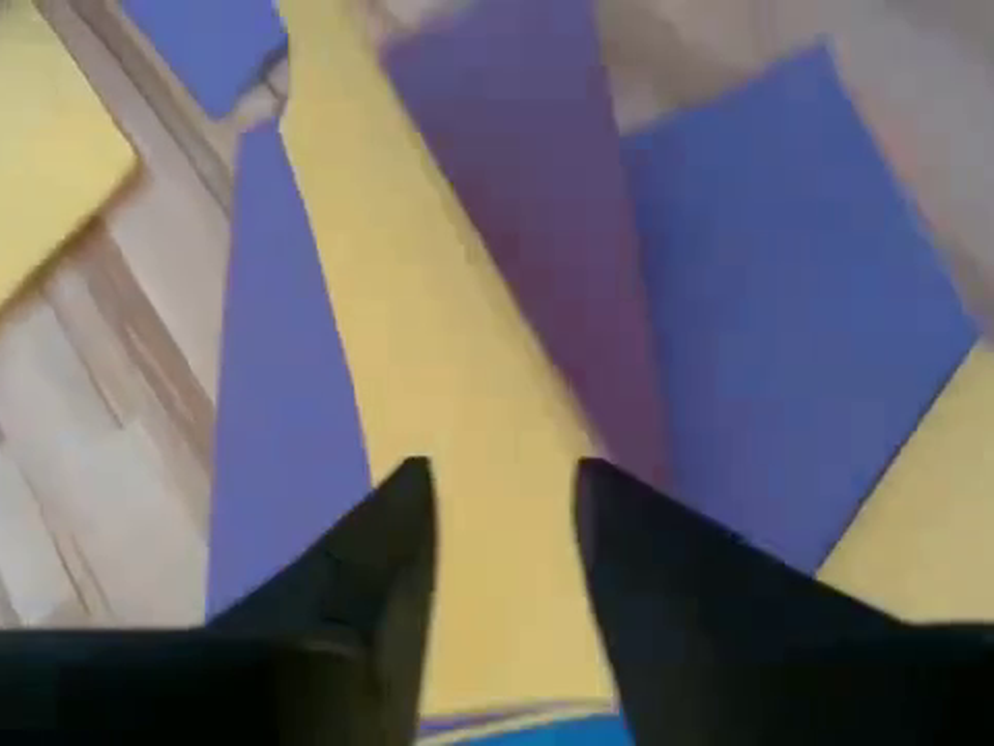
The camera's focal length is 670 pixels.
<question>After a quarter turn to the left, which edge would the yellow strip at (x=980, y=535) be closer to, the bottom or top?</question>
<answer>top</answer>
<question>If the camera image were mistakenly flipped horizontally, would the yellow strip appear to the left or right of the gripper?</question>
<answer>left</answer>
